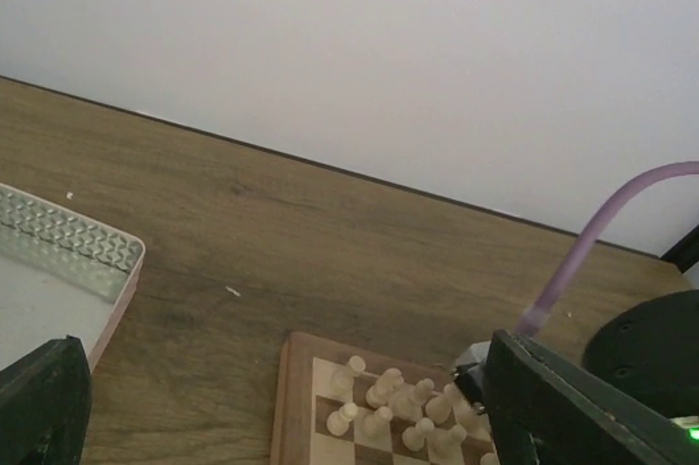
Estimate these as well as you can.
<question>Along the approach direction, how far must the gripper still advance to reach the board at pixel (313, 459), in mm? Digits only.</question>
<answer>168</answer>
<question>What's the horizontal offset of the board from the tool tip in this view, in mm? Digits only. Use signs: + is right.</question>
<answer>19</answer>
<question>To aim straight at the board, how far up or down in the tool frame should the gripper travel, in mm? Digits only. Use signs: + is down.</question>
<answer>252</answer>
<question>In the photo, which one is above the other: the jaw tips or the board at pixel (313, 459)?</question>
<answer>the jaw tips</answer>
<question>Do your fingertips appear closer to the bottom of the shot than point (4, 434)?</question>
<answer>no</answer>
